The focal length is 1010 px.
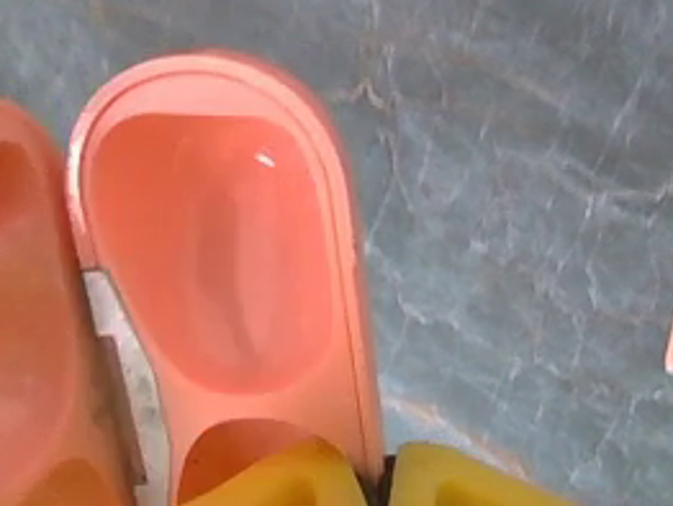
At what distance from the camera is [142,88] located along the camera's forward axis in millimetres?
76

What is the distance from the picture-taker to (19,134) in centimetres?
7.6

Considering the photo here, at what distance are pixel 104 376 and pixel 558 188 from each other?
238 millimetres

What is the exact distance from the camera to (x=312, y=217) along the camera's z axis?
0.079m

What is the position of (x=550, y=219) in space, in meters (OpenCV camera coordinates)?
(0.066, -0.011, 0.309)

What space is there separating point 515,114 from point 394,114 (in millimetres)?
42

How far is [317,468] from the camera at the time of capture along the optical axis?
8.7 centimetres

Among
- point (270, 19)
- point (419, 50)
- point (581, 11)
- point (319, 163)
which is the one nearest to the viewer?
point (319, 163)

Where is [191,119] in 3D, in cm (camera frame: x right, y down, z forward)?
(-1.1, -1.1, 7.9)

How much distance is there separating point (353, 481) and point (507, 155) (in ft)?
0.794

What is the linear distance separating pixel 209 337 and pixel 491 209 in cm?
24.0

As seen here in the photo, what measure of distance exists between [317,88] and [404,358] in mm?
96

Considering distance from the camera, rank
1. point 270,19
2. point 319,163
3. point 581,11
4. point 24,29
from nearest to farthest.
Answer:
1. point 319,163
2. point 581,11
3. point 270,19
4. point 24,29

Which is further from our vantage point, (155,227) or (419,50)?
(419,50)

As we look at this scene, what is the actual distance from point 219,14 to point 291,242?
0.985 feet

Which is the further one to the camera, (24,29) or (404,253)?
(24,29)

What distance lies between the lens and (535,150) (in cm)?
31.1

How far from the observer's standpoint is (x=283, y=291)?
8.3 centimetres

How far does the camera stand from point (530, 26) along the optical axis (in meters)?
0.311

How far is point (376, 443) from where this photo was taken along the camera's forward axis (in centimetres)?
8.7

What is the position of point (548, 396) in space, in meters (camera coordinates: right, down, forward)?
(0.065, 0.043, 0.311)

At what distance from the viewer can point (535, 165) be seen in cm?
31.1

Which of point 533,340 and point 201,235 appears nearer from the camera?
point 201,235
